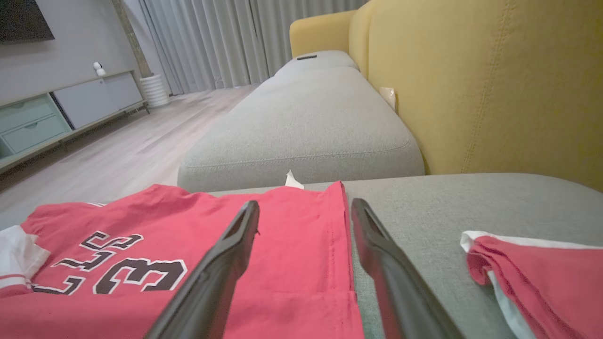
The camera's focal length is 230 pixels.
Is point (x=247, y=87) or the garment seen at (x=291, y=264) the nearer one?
the garment seen at (x=291, y=264)
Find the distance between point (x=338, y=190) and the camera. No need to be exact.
27 cm
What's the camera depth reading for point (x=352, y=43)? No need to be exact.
192 cm
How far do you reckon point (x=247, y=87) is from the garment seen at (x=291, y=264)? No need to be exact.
357 cm
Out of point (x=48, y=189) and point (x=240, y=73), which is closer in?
point (x=48, y=189)
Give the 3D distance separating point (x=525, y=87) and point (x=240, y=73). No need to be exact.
369 cm
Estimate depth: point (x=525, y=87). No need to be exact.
30 cm
